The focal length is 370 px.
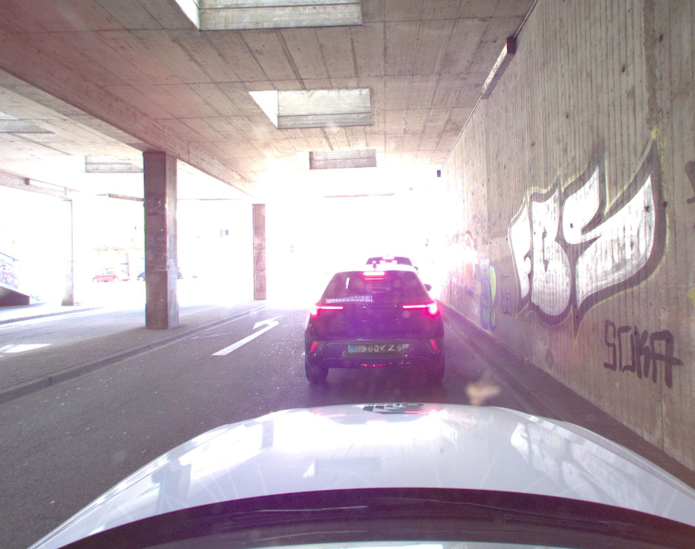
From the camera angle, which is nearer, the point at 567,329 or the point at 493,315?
the point at 567,329

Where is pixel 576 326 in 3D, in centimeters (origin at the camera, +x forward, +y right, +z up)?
(377, 249, -55)

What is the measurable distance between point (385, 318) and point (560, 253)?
2.21m

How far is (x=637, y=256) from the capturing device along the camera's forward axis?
9.12 feet

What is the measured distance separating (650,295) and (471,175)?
626cm

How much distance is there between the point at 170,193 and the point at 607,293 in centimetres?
907

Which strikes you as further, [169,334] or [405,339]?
[169,334]

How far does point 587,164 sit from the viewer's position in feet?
11.3

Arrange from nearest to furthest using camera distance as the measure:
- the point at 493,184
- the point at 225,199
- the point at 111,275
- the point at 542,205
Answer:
the point at 542,205
the point at 493,184
the point at 225,199
the point at 111,275

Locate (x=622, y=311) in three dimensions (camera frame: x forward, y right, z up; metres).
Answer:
(2.98, 2.40, -0.33)

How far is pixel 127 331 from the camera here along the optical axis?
9.05 m

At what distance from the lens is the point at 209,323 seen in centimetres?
980

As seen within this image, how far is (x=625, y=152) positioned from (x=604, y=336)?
1.63 meters

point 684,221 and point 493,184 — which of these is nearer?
point 684,221

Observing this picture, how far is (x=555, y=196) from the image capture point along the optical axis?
4.21m

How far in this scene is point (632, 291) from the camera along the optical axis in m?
2.87

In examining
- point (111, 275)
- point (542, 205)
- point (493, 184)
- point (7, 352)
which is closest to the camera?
point (542, 205)

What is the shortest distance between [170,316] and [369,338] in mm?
6403

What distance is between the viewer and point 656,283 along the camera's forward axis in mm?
2567

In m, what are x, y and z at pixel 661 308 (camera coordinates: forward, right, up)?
(2.54, 2.36, -0.25)

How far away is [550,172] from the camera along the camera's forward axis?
432 cm

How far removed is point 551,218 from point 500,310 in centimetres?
258

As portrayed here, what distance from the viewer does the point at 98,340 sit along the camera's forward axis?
7931 millimetres
